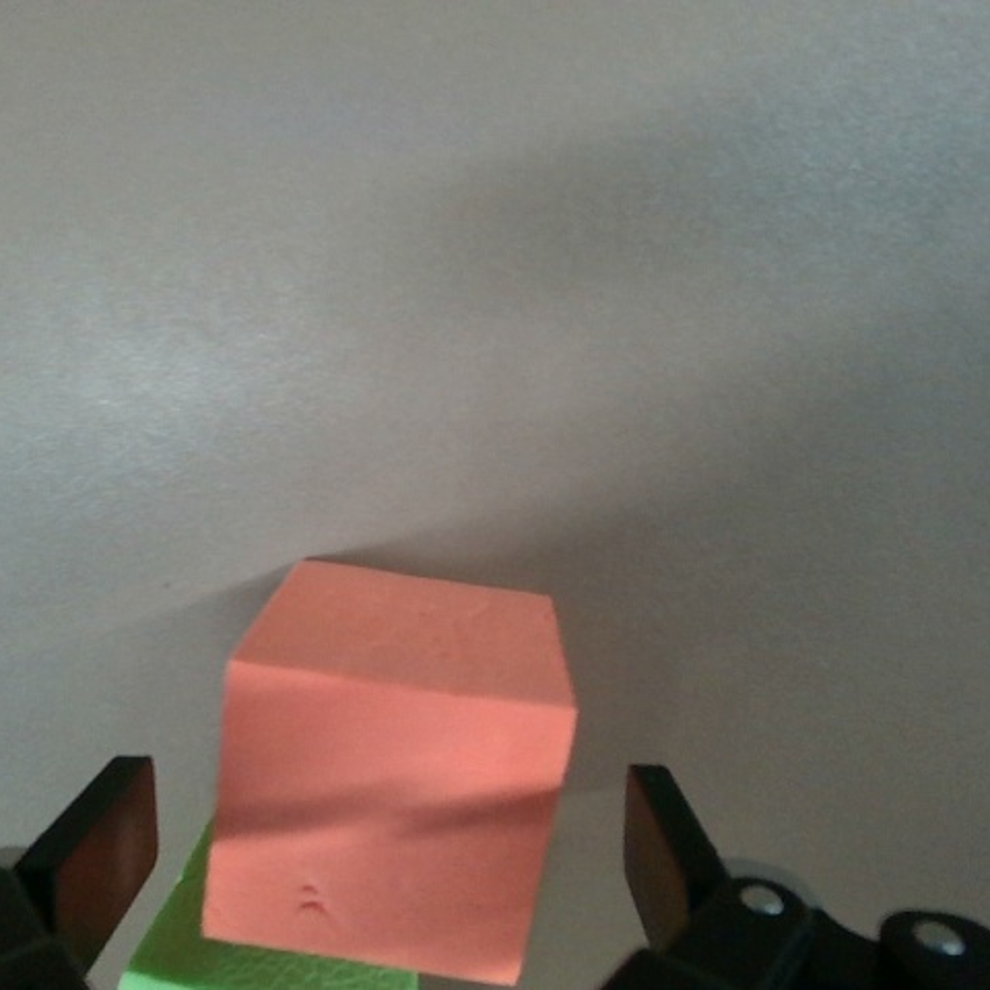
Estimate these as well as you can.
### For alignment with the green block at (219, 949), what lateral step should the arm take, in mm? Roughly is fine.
Left 37 millimetres.

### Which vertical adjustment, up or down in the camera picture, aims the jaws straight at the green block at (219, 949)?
Down.

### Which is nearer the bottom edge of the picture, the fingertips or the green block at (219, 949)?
The green block at (219, 949).

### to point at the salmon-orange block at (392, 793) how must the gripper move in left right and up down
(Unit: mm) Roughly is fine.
Right 2 millimetres, up 11 millimetres.

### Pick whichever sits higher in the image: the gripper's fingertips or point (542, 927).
The gripper's fingertips.

